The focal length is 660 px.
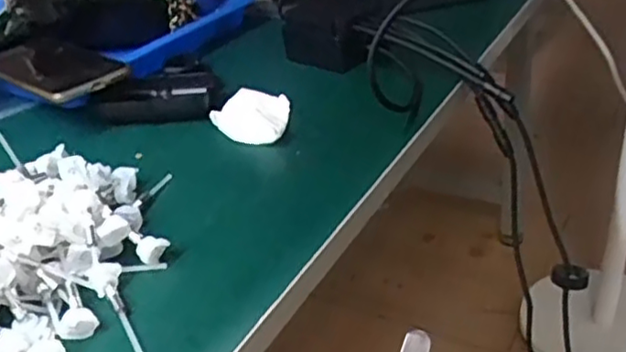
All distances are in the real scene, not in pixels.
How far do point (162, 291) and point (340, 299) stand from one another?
87.9cm

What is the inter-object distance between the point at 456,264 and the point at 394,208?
17.0cm

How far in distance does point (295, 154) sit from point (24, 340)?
22.7 centimetres

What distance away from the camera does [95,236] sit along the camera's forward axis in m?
0.394

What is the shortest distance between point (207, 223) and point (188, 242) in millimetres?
25

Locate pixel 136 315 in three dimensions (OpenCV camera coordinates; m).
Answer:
(-0.098, 0.077, 0.366)

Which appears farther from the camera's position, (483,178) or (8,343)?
(483,178)

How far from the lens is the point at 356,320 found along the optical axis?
1.211 metres

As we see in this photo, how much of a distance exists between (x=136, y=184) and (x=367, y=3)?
1.112 ft

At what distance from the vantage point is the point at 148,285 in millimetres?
389

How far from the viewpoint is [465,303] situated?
1241mm

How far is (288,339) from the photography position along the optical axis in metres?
1.189

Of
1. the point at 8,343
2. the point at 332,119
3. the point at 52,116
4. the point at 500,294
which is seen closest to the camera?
the point at 8,343

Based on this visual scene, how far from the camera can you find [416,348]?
9.42 inches

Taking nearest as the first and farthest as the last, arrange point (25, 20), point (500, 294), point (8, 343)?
point (8, 343), point (25, 20), point (500, 294)

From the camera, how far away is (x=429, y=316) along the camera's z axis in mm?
1238

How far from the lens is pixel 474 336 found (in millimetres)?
1203

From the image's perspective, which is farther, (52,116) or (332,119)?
(52,116)

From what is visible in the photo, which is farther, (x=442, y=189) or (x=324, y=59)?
(x=442, y=189)

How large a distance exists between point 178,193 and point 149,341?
0.475ft

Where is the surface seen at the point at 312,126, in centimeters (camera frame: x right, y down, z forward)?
(0.0, -4.0, 53.3)

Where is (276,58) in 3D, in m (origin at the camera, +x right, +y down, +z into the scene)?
(-0.035, -0.115, 0.645)

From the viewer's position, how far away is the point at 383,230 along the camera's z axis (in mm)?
1344
